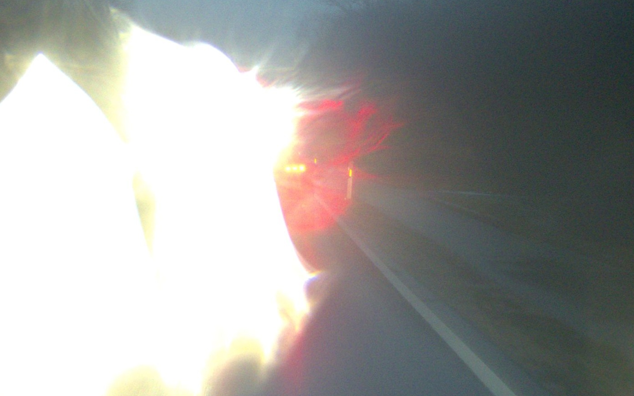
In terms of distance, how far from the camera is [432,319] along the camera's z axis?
14.3 meters

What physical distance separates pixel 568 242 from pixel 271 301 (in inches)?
591

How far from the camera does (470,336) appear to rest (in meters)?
12.0

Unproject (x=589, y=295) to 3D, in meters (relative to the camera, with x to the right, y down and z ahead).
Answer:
(1.56, 0.55, 8.97)

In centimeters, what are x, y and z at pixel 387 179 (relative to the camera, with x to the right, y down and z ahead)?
(198, -51, 4390)

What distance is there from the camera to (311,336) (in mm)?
23811

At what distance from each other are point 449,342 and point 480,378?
6.33 ft

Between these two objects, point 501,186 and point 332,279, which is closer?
point 332,279

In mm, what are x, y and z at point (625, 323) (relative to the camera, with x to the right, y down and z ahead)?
(1735, 705, 8865)

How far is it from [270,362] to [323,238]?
6.65ft

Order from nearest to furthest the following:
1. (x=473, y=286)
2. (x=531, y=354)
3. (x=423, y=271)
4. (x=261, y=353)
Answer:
(x=531, y=354) < (x=473, y=286) < (x=423, y=271) < (x=261, y=353)

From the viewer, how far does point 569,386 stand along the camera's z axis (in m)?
10.3

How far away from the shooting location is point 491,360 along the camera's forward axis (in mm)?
11130

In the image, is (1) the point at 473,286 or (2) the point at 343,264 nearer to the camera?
(1) the point at 473,286

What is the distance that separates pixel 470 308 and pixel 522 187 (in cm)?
4367

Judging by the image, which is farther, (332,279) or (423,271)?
(332,279)

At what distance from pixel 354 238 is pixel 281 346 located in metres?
1.96

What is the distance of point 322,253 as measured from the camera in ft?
78.1

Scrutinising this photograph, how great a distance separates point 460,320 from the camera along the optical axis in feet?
42.1

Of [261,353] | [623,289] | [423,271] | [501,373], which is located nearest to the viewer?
[623,289]

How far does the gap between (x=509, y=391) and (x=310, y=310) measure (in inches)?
550

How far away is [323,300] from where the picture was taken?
23.9 m

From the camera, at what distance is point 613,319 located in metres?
8.86
